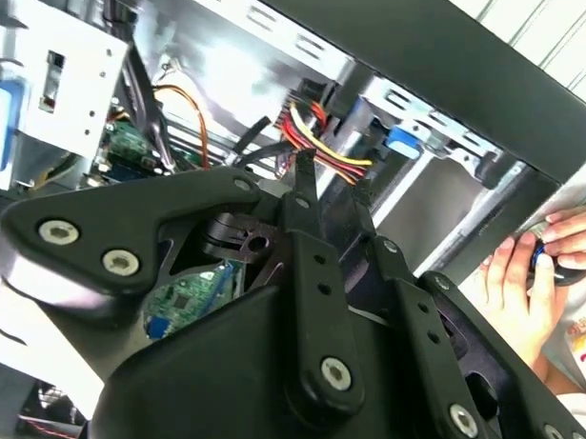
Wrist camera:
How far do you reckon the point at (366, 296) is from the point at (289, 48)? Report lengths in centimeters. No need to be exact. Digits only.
11
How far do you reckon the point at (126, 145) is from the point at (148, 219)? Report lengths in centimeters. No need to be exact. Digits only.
29
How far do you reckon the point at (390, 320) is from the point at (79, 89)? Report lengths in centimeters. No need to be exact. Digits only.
16
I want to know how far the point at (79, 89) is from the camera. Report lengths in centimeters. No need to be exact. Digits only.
17
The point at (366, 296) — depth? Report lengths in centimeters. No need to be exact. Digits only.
11
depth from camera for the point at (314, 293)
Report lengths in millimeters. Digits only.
79
